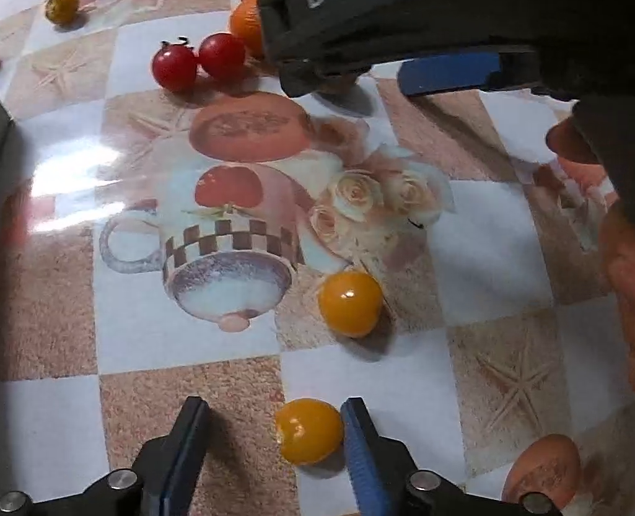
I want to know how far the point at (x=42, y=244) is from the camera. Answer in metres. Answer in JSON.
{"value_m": 0.125}
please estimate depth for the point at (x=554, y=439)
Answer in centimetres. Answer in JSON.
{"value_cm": 13.7}
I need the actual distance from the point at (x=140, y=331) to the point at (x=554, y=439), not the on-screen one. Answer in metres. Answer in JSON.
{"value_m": 0.182}
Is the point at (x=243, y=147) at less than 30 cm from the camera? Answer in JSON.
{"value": true}
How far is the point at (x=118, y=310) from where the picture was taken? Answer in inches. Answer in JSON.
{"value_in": 4.8}
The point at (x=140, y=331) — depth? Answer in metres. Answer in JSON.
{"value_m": 0.122}
